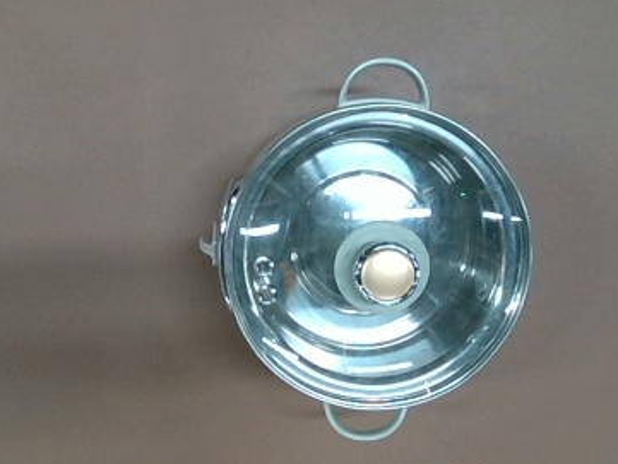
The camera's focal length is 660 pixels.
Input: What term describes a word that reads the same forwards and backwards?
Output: A palindrome
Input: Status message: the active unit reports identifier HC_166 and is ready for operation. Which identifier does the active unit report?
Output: The active unit reports the identifier HC_166.
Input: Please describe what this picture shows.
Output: The picture shows a round, shiny metal pot with a transparent lid and two looped side handles, seen from above on a plain brown surface.
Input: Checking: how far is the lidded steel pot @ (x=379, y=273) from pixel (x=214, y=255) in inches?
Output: Just about 6.0 inches.
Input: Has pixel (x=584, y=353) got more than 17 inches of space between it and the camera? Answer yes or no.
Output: Yes.
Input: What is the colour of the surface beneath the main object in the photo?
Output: Brown
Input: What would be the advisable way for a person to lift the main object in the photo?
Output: Hold both side handles and keep it level
